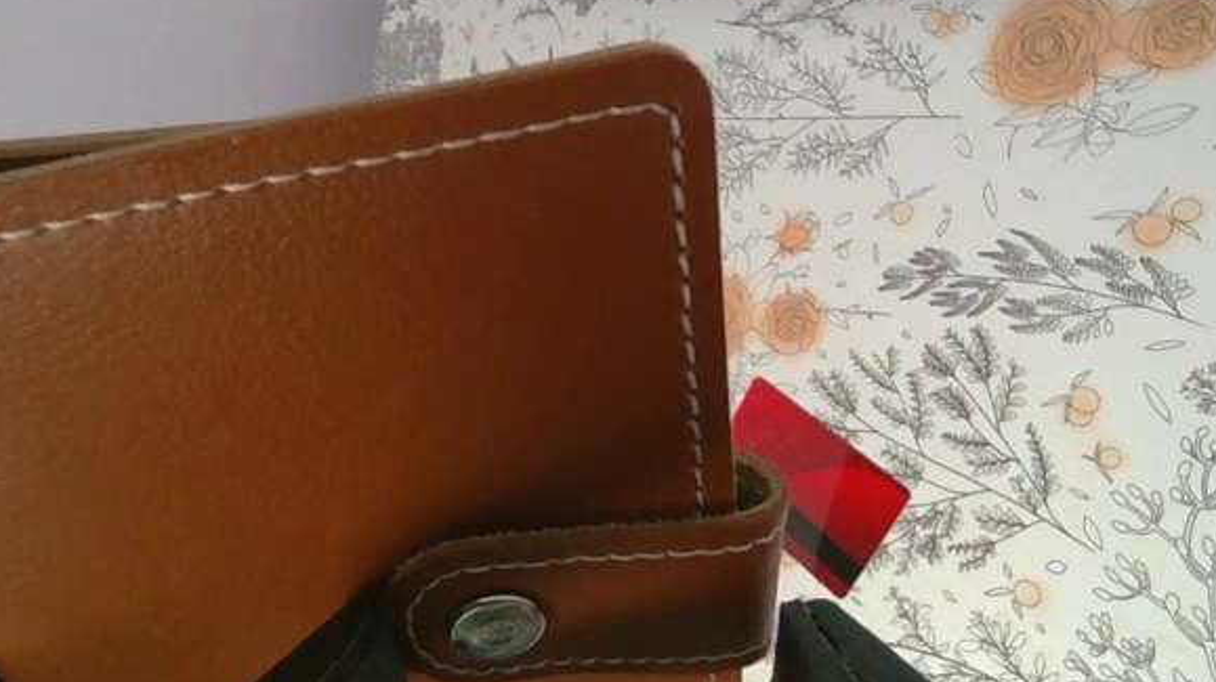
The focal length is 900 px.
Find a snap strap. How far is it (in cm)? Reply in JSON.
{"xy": [591, 599], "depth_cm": 8.6}
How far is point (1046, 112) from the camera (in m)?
0.323
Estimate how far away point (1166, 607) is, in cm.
28.2
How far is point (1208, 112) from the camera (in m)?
0.288
